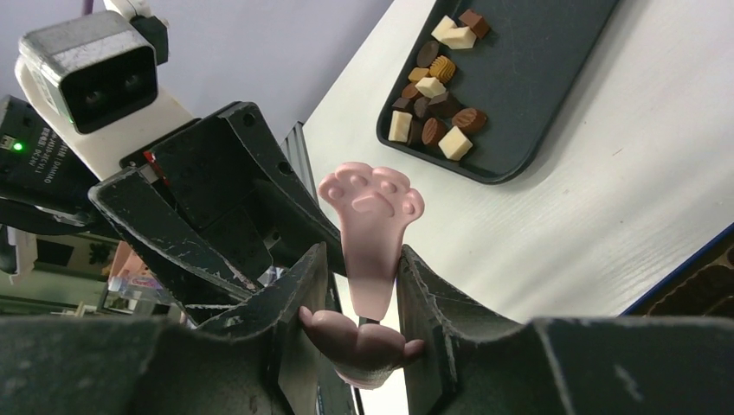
- If the camera were level and pointing due south, would the black tray seen at x=518, y=69 be toward the east or west?
- west
- Seen through the back of a slide of this image, which side holds the black tray seen at x=518, y=69, left or right?
- left
- To place a caption next to the cream-white chocolate seen at x=454, y=144 outside the gap between the cream-white chocolate seen at x=454, y=144 and the gripper, should it sit to the left or right of the cream-white chocolate seen at x=454, y=144?
- right
